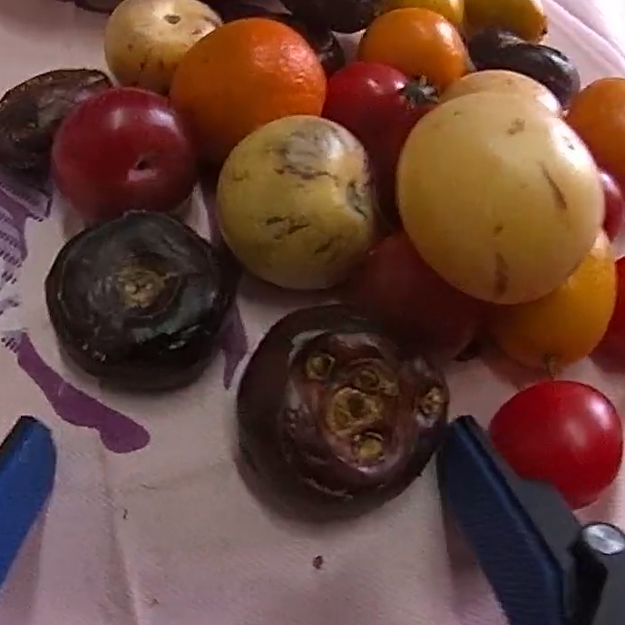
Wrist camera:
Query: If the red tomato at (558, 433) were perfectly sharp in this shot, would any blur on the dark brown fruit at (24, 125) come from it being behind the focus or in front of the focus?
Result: Behind the focus.
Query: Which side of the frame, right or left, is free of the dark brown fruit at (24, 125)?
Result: Right.
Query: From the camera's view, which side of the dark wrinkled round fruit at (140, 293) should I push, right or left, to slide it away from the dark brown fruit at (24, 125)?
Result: Left.
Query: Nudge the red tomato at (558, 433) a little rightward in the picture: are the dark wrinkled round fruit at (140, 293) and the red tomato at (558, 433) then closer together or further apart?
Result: Further apart.
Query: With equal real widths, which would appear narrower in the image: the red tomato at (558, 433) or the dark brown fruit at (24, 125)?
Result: The dark brown fruit.
